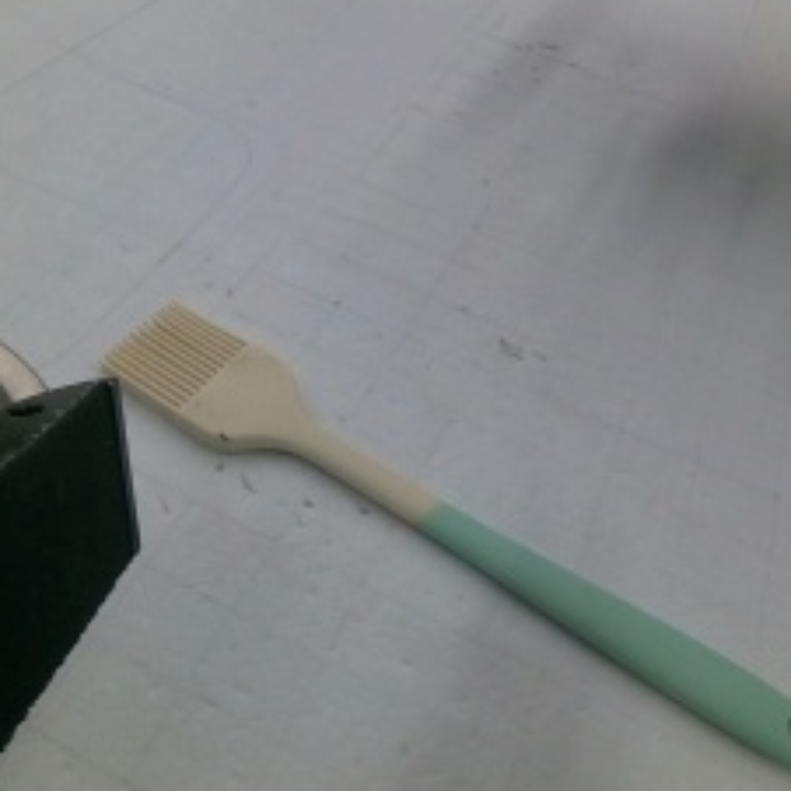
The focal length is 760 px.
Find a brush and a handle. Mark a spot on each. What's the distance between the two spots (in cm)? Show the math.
Brush: at (211, 379), depth ≈ 20.4 cm
Handle: at (673, 663), depth ≈ 17.6 cm
Gap in the image plane ≈ 13.2 cm
Depth gap = 20.4 - 17.6 = 2.8 cm
Distance = √(gap in the image plane² + depth gap²) = √(13.2² + 2.8²) = 13.5 cm
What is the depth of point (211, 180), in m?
0.268
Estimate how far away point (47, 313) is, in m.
0.219
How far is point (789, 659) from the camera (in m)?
0.187
